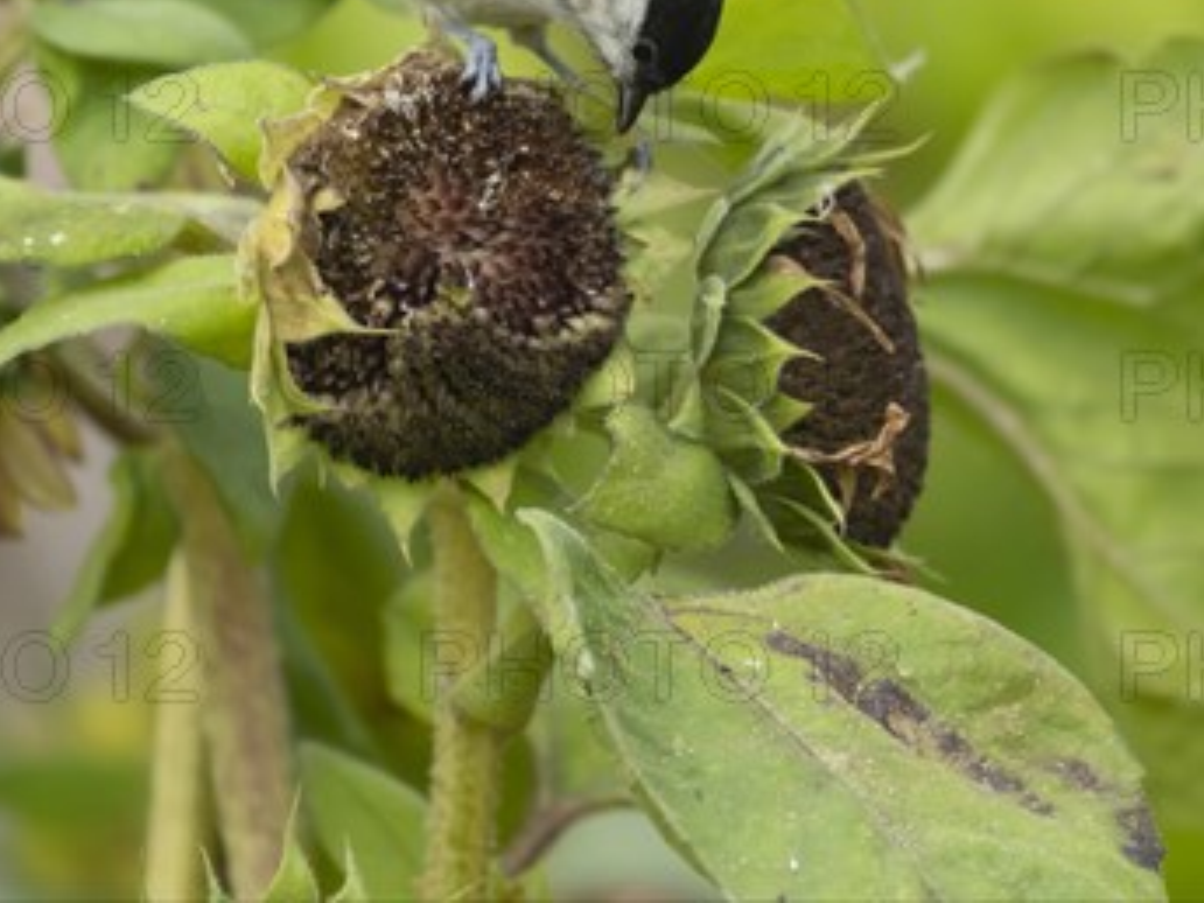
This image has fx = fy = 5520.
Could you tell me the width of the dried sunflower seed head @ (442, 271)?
Looks like 0.068 m.
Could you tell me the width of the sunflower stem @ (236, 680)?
Looks like 0.014 m.
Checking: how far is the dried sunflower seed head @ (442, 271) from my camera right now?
About 0.901 m.
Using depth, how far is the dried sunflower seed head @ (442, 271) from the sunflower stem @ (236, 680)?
It comes to 0.168 m.
